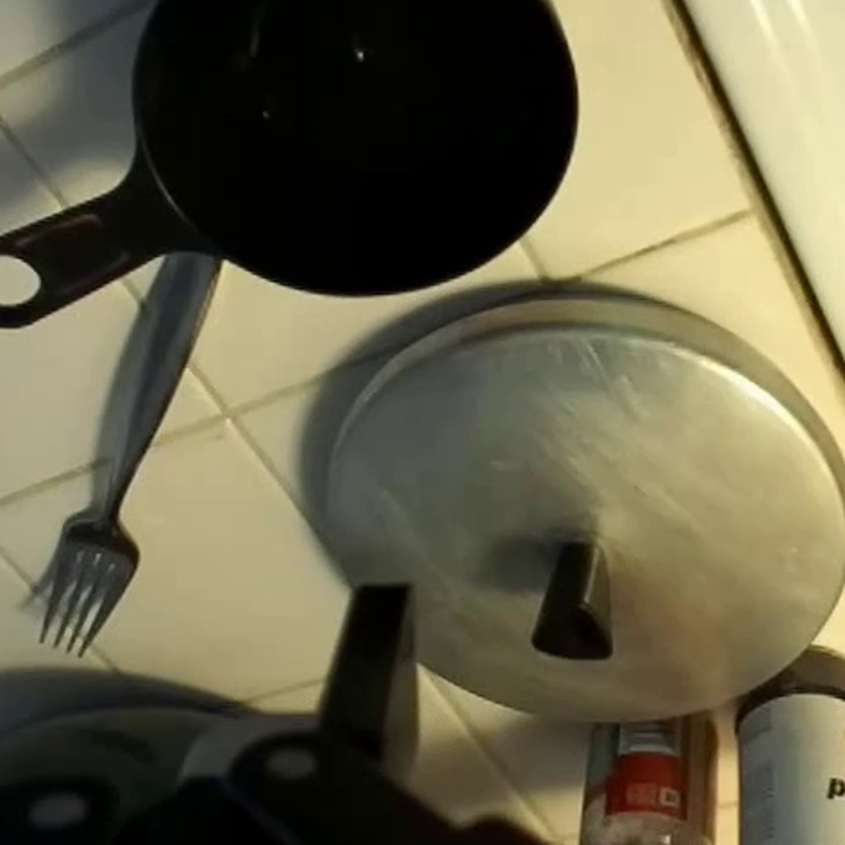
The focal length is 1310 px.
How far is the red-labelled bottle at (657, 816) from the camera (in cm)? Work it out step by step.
Real size ≈ 4.3 cm
Edge pixels: (582, 811), (716, 821)
Apparent size = √((716 - 582)² + (821 - 811)²) = 134 px
Distance = focal length · real size / apparent size = 1310 · 4.3 / 134 = 42.0 cm
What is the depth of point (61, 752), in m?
0.46
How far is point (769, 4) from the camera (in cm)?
30.9
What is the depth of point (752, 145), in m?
0.33
